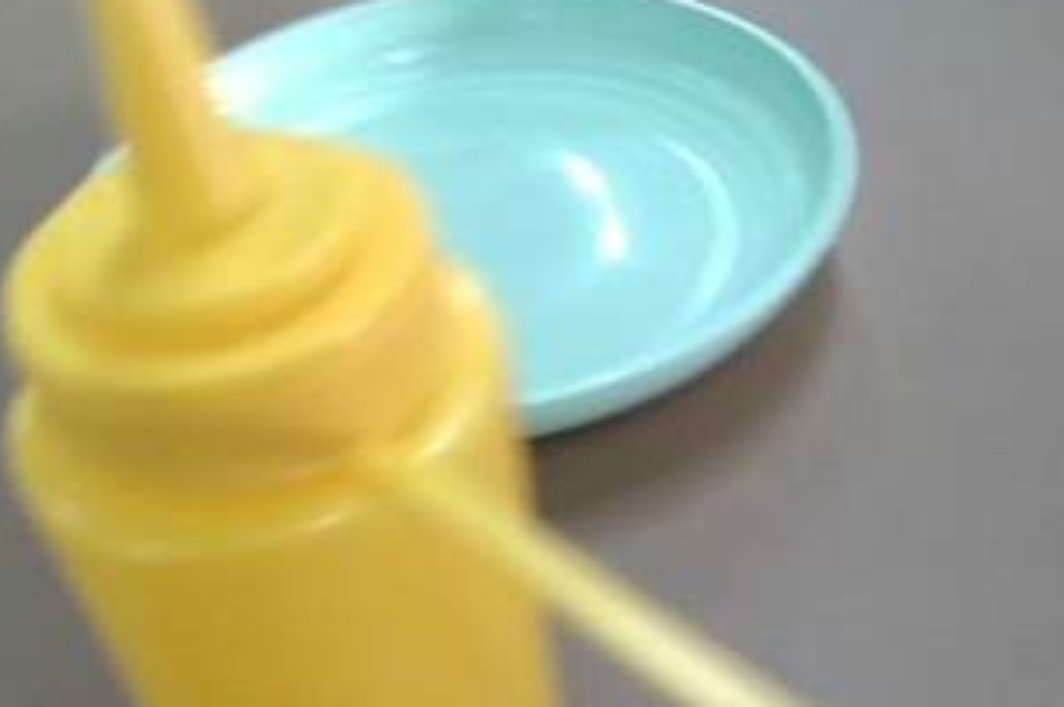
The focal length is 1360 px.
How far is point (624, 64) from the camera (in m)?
0.40
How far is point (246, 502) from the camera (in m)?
0.11
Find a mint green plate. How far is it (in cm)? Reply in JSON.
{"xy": [635, 162], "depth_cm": 37.8}
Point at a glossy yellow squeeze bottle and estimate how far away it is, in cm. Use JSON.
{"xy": [239, 320], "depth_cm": 10.5}
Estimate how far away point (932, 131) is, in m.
0.38
